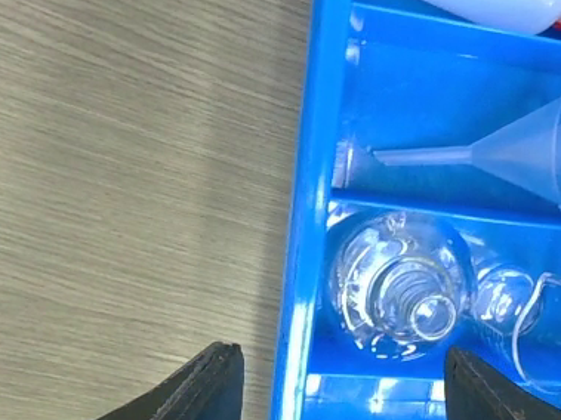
Input: how far in front of the tool tip is the blue bin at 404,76, along the approach
Tell me briefly.
Output: It's 7.8in.
Input: Fingertips to the funnel at 536,153, what's the distance? Tell me briefly.
Output: Estimated at 7.6in.
Input: What side-to-side motion aligns the claw with the blue bin? Tell me briefly.
Output: Maybe 1.2in right.
